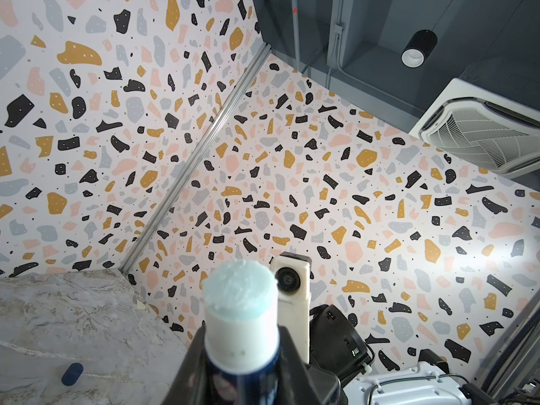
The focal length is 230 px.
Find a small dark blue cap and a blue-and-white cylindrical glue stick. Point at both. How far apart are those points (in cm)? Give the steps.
Small dark blue cap: pixel (71, 376), depth ≈ 41.5 cm
Blue-and-white cylindrical glue stick: pixel (240, 289), depth ≈ 6.6 cm
Difference across the image ≈ 41.0 cm
Depth difference = 41.5 − 6.6 = 34.9 cm
Distance = √(difference across the image² + depth difference²) = √(41.0² + 34.9²) = 53.8 cm
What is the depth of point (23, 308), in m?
0.483
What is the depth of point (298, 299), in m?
0.188
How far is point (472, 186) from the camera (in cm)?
65.6
